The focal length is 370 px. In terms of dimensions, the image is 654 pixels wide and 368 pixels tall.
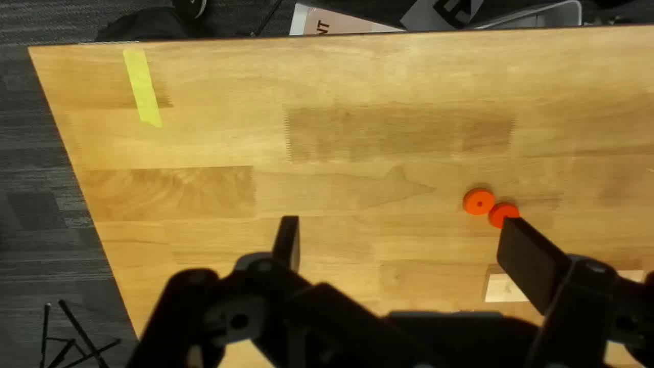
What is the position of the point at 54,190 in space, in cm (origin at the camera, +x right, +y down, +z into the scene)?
(-99.4, 1.5, 136.2)

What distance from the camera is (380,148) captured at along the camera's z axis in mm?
460

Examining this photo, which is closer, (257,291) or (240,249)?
(257,291)

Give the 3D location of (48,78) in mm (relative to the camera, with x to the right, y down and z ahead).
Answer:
(-320, -123, 429)

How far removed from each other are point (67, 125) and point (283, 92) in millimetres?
266

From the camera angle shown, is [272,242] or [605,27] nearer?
[605,27]

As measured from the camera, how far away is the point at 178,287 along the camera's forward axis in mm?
103

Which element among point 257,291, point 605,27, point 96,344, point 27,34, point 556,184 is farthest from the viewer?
point 96,344

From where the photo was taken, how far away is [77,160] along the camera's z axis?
0.472 m

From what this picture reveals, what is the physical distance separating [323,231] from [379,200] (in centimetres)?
9.0

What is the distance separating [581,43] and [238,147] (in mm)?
400

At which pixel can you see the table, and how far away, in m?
(398, 222), 0.509 m

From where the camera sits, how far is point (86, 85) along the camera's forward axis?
432mm

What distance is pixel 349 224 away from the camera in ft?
1.678

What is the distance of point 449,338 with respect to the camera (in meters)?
0.088

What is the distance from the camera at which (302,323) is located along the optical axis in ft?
0.293

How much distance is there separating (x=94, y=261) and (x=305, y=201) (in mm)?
1395

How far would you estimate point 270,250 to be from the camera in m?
0.532
